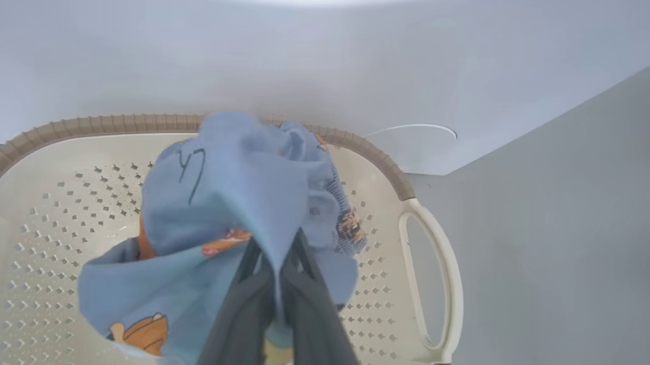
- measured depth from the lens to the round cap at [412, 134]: 28.7 cm.
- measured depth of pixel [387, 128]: 27.1 cm.
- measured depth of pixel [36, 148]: 16.0 cm.
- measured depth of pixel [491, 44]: 18.3 cm.
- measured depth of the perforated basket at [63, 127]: 16.8 cm.
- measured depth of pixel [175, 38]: 14.7 cm.
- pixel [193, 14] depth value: 13.5 cm.
